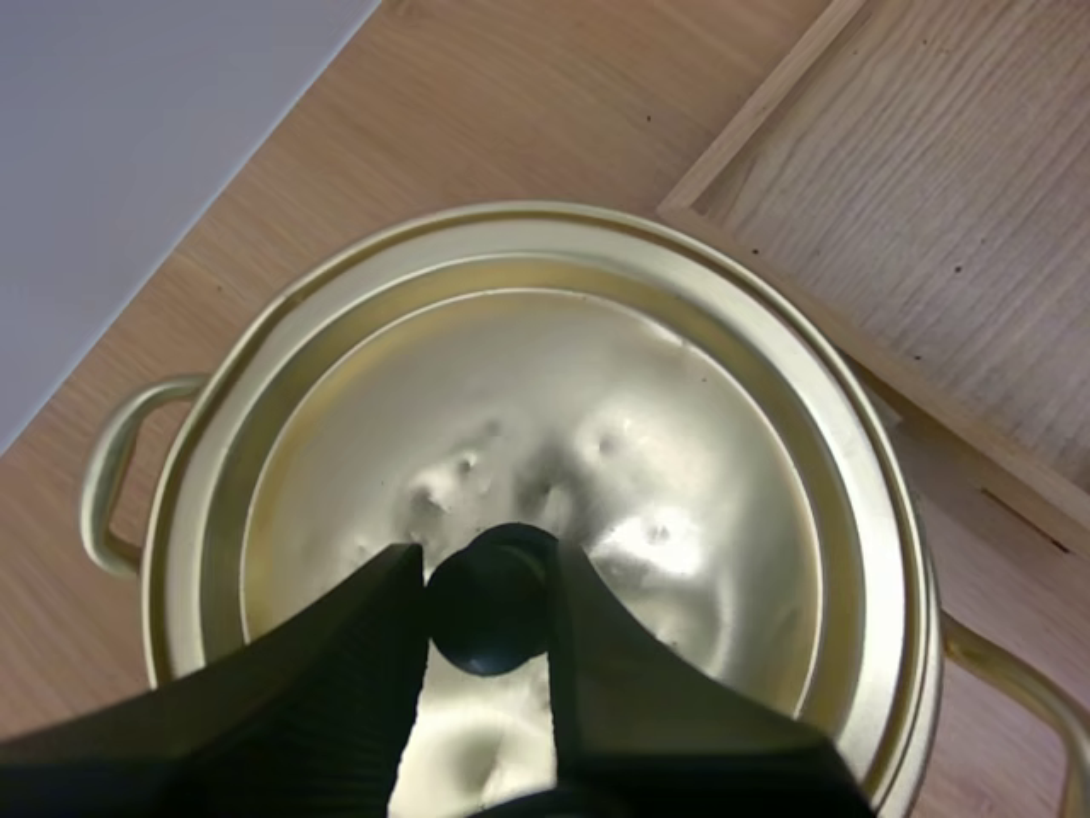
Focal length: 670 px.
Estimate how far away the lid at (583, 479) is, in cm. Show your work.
Actual size ~ 16.1 cm
Endpoints: (192, 413), (916, 535)
Size in the image = sqrt((916 - 192)**2 + (535 - 413)**2) = 734 px
Depth = focal length * actual size / size in the image = 670 * 16.1 / 734 = 14.7 cm
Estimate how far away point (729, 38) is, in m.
0.236
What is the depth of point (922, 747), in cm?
13.1
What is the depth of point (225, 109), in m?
0.258
